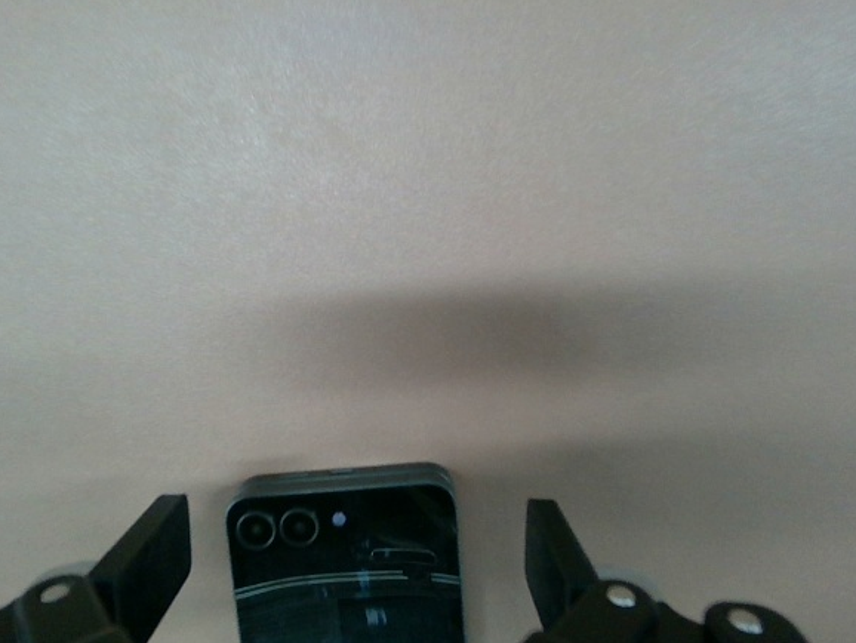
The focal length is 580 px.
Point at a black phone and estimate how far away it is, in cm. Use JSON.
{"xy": [345, 554], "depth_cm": 17.6}
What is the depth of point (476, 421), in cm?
18.7
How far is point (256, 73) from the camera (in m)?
0.175
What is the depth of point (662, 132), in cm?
17.7
